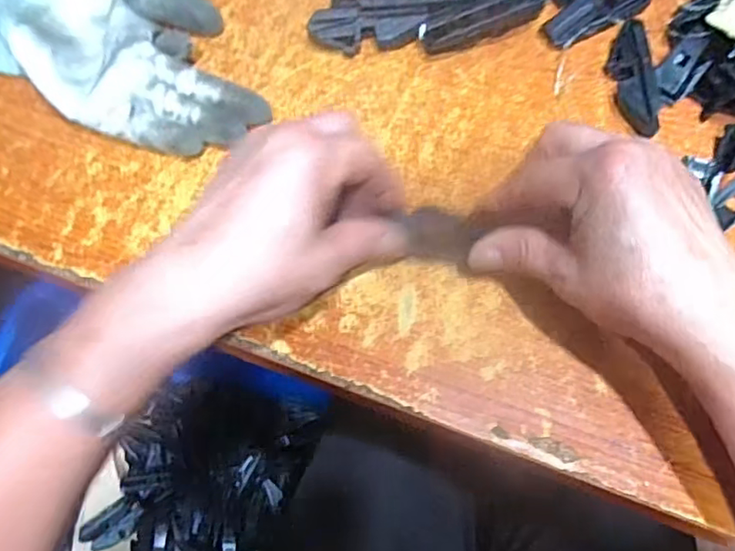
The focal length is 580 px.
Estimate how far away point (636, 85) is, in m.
0.33
